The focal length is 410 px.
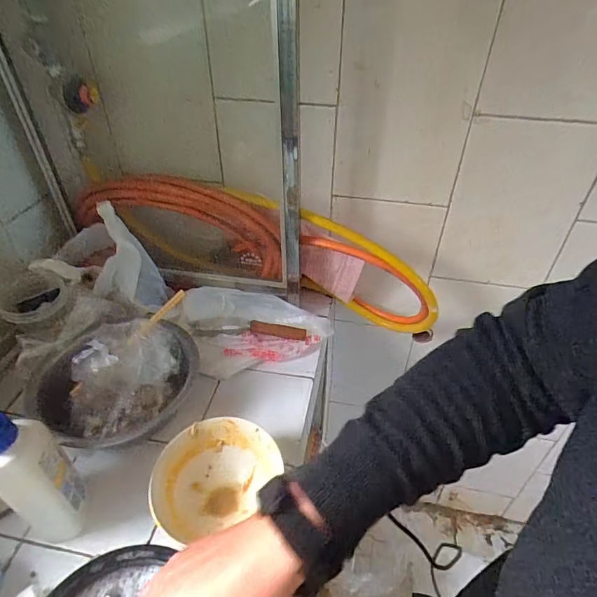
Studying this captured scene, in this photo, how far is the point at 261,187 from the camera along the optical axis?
1113 mm

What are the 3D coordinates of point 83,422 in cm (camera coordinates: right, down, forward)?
(-31.0, 17.9, 59.8)

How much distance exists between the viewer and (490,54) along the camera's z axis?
0.550m

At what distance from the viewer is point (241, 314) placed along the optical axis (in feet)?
2.553

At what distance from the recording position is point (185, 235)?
2.890 feet

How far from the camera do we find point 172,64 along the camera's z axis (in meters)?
1.018

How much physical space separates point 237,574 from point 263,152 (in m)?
0.868

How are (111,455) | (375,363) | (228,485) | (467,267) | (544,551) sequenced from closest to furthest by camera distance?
1. (544,551)
2. (228,485)
3. (111,455)
4. (467,267)
5. (375,363)

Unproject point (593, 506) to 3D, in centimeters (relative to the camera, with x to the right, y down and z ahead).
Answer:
(16.4, 11.6, 23.0)

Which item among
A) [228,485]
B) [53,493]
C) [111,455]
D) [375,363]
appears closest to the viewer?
[53,493]

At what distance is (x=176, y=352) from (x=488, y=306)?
24.04 inches

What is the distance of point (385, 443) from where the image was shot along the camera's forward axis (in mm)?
285

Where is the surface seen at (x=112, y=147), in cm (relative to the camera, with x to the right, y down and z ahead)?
(-32.3, -26.2, 71.9)

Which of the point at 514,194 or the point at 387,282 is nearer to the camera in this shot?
the point at 514,194

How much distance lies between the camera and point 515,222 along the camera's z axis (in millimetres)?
738

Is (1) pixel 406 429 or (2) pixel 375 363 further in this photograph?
(2) pixel 375 363

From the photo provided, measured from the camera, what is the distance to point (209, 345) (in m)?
0.704

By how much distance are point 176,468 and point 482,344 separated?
387 millimetres

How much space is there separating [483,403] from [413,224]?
20.21 inches

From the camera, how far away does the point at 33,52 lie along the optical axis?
1.959 feet

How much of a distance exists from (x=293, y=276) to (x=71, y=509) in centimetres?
52.3

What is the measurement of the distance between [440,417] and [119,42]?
3.678 ft

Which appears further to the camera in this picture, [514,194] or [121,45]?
[121,45]
